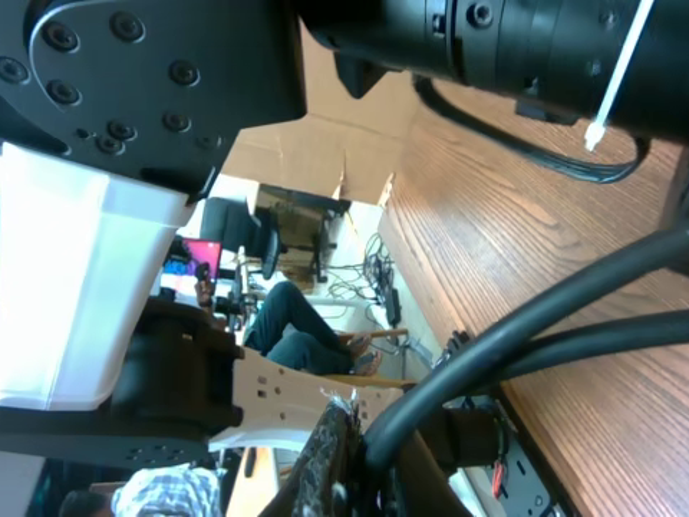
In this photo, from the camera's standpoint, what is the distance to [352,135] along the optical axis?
2.917 feet

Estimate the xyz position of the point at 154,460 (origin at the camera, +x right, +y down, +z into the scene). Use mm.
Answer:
(-112, 120, 284)

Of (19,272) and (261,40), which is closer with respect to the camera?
(261,40)

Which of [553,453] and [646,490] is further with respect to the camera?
[553,453]

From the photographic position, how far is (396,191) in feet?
3.033

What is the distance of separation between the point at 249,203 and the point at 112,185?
3775 millimetres

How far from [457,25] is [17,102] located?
4.15 inches

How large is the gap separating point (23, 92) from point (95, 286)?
91 millimetres

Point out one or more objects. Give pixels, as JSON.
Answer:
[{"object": "black cable", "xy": [498, 359]}]

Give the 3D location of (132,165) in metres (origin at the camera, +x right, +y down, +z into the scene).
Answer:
(-0.058, -0.026, 0.133)

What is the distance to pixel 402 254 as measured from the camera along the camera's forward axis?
0.863 m

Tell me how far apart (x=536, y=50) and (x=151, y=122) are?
94 mm

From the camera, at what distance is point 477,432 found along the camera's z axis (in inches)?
19.21

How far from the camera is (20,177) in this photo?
0.472ft

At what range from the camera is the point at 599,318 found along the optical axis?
431 mm

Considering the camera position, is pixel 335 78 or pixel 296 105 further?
pixel 335 78

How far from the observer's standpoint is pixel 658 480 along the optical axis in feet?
1.170

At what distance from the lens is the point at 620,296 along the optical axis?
41.0 centimetres
